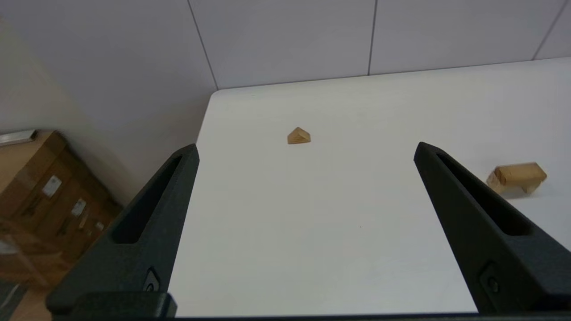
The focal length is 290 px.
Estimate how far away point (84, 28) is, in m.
0.64
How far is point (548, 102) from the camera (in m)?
0.60
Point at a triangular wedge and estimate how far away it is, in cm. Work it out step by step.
Position in the image: (299, 135)
Endpoints: (287, 136), (309, 134)
Apparent size = √((309 − 287)² + (136 − 134)²) = 22 px
Physical size ≈ 4.7 cm
Depth = focal length × physical size ÷ apparent size = 290 × 4.7 ÷ 22 = 62.0 cm
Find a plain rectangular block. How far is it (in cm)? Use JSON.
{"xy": [522, 170], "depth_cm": 43.8}
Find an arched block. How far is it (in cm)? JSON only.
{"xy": [531, 187], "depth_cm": 44.9}
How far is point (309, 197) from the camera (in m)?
0.51
